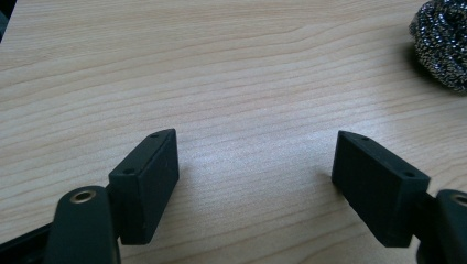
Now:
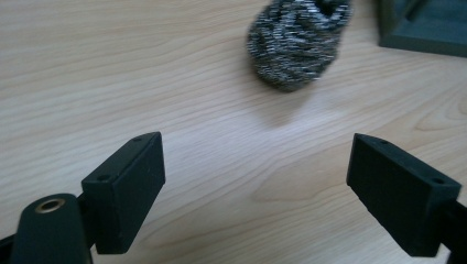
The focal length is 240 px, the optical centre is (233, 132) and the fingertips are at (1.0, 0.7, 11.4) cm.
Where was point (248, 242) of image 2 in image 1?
out of view
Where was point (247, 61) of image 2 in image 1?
[401, 54]
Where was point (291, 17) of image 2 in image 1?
out of view
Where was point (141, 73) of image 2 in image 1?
[275, 59]
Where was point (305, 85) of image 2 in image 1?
out of view
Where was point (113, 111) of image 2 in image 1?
[248, 100]
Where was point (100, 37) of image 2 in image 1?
[228, 20]
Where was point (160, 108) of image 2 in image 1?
[301, 101]
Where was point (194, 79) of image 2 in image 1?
[338, 71]
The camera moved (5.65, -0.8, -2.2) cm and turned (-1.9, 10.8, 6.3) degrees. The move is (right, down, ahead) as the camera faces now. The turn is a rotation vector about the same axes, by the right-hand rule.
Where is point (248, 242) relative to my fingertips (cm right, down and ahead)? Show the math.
Same point in image 1: out of view, so can't triangulate
Estimated depth ≈ 12.2 cm
Right of the camera = (x - centre x) · depth / focal length = (248 - 233) · 12.2 / 240 = 0.8 cm
Down from the camera = (y - centre y) · depth / focal length = (242 - 132) · 12.2 / 240 = 5.6 cm
From the fingertips = (right, down, depth) - fingertips = (0.8, 5.6, 12.2) - (1.0, 0.7, 11.4) = (-0.2, 4.9, 0.8) cm
Is that point where the fingertips would close? no
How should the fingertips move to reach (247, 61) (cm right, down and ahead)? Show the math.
Same point in image 1: (401, 54)
Lens distortion: small
Without the rotation = (401, 54) rotated by (1.9, -10.8, -6.3) degrees = (334, 39)
Disparity in x = 334 - 247 = 87 px
Pixels from centre = 334 - 233 = 101 px
Depth = (focal length · move right - pixels from centre · move ahead) / disparity = (240 · 5.65 - 101 · (-2.2)) / 87 = (1356 - (-222.2)) / 87 = 1578.2 / 87 = 18.1 cm
Right of the camera = (x - centre x) · depth / focal length = (247 - 233) · 18.1 / 240 = 1.1 cm
Down from the camera = (y - centre y) · depth / focal length = (61 - 132) · 18.1 / 240 = -5.4 cm
From the fingertips = (right, down, depth) - fingertips = (1.1, -5.4, 18.1) - (1.0, 0.7, 11.4) = (0.1, -6.1, 6.7) cm
Is that point where the fingertips would close? no
